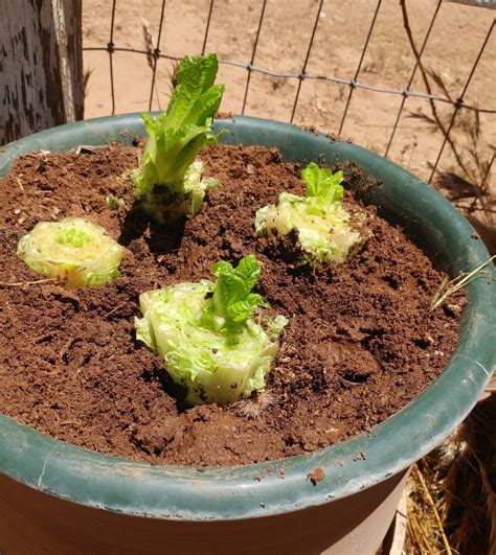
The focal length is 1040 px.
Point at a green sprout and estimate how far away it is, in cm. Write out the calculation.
Pixel: (180, 142)
Edge pixels: (159, 222), (203, 56)
Apparent size = √((203 - 159)² + (222 - 56)²) = 172 px
Real size ≈ 12.0 cm
Distance = focal length × real size / apparent size = 1040 × 12.0 / 172 = 72.6 cm
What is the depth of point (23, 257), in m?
0.722
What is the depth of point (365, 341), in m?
0.714
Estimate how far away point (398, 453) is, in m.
0.618
